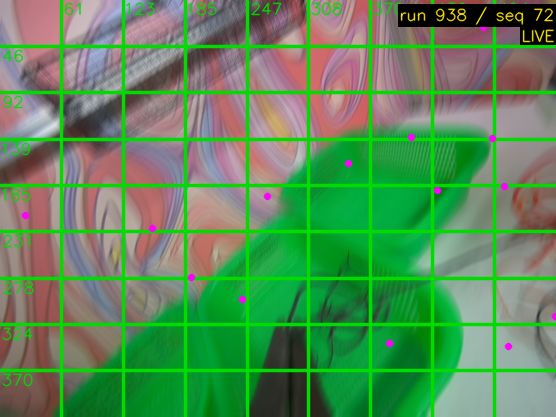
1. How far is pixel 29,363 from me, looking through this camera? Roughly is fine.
roughly 455 mm
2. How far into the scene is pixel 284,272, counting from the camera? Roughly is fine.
roughly 514 mm
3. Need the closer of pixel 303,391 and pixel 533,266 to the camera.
pixel 303,391
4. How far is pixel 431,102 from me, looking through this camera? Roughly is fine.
roughly 734 mm
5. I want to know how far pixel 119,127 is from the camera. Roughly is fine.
roughly 442 mm
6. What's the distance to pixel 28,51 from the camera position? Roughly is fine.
roughly 374 mm
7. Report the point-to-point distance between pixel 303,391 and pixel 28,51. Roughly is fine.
roughly 573 mm
